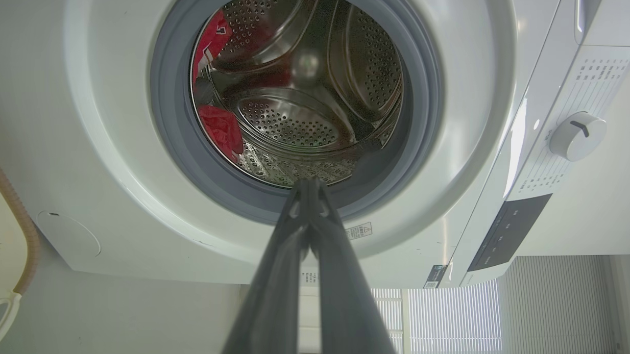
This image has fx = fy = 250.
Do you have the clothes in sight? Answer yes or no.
Yes.
